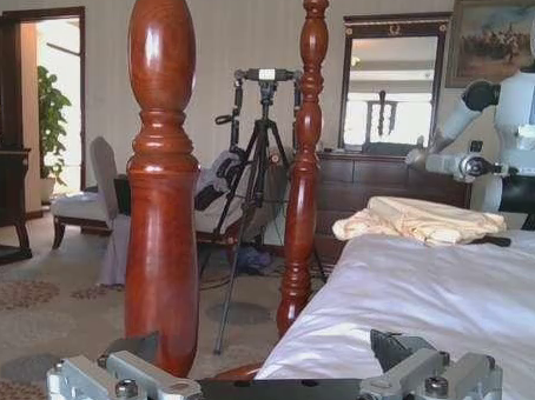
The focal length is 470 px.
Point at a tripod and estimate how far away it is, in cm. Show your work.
Location: (256, 155)
Endpoints: (219, 353), (264, 69)
Size in pixels = √((264 - 219)² + (353 - 69)²) = 288 px
Real size ≈ 129.9 cm
Distance = focal length · real size / size in pixels = 470 · 129.9 / 288 = 212.0 cm
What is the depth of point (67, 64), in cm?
464.8
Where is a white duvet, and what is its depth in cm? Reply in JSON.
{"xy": [530, 304], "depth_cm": 72.5}
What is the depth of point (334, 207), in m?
3.317
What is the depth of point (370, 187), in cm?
322.2
